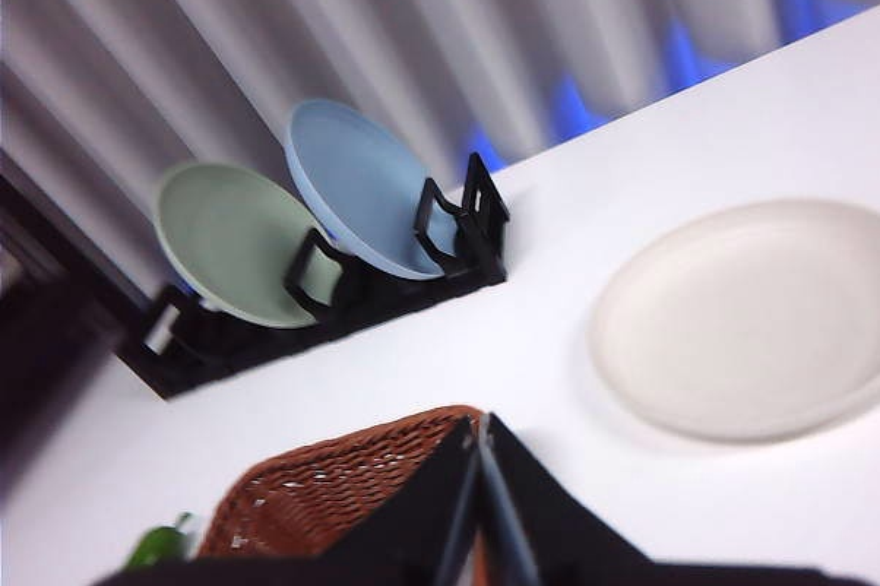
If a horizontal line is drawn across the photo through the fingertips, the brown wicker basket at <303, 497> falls below it.
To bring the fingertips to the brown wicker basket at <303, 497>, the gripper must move 11.1 centimetres to the left, 19.3 centimetres down and 23.2 centimetres forward.
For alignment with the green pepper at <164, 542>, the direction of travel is left.
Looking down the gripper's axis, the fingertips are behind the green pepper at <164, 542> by 24.8 centimetres.
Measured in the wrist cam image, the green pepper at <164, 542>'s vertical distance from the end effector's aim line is 24.1 centimetres down.
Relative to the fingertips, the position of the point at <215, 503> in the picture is lower.
